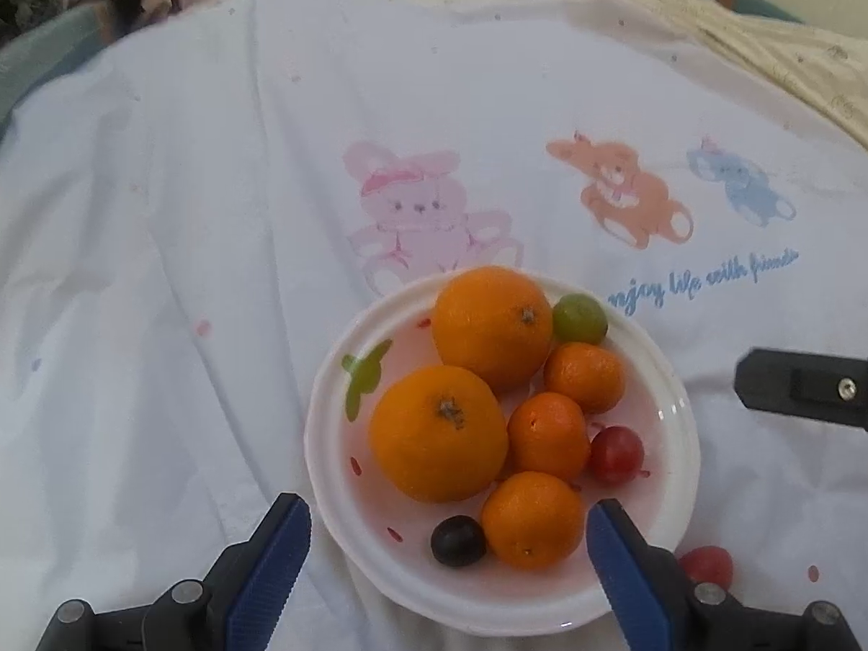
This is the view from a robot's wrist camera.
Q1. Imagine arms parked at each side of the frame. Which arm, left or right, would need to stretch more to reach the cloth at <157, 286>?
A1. Right.

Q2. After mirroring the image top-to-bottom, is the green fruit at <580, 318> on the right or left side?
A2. Right.

